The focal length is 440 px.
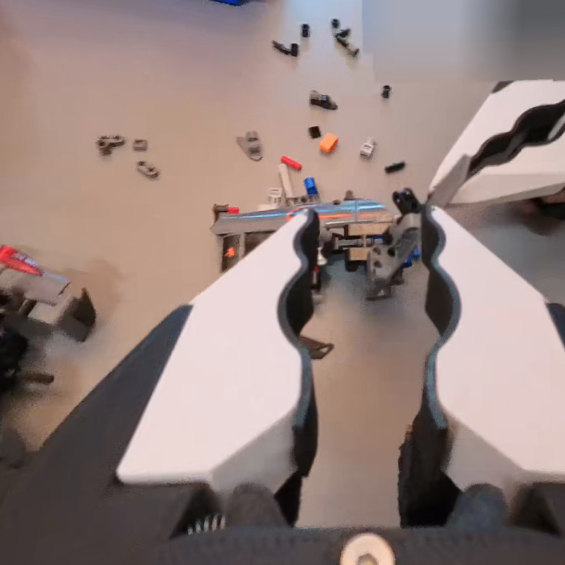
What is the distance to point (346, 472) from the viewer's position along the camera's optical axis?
231 mm

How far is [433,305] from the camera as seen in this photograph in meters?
0.103

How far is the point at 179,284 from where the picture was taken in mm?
277

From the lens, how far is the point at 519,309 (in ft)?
0.273

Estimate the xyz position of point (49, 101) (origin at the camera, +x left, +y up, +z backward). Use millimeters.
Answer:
(153, 126, -337)

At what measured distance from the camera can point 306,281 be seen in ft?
0.343

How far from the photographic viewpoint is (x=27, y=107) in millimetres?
334

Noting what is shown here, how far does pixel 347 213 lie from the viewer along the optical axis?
25.3 centimetres

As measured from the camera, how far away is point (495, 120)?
0.646 ft

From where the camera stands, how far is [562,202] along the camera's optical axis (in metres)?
0.224
